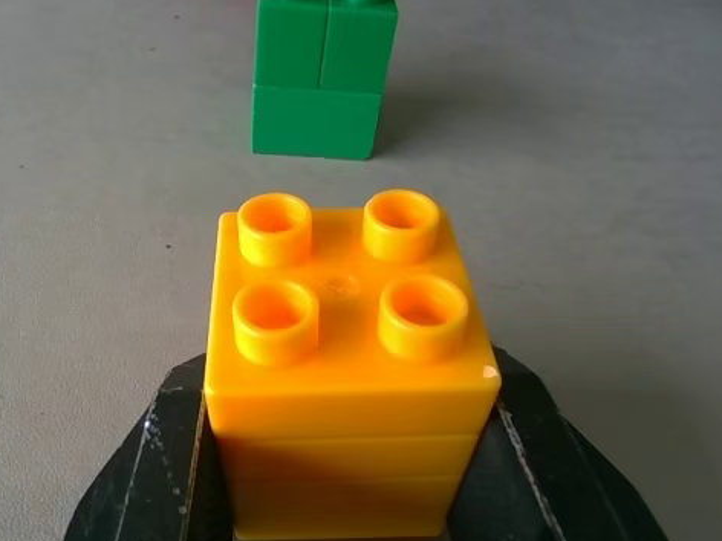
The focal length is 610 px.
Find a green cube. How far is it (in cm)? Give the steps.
Position in the image: (325, 123)
Endpoints: (252, 118), (376, 127)
Apparent span = √((376 − 252)² + (127 − 118)²) = 124 px
Actual span ≈ 3.2 cm
Distance from the camera = focal length × actual span / apparent span = 610 × 3.2 / 124 = 15.7 cm
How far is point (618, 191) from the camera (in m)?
0.16
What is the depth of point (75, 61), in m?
0.19
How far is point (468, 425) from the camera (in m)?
0.07
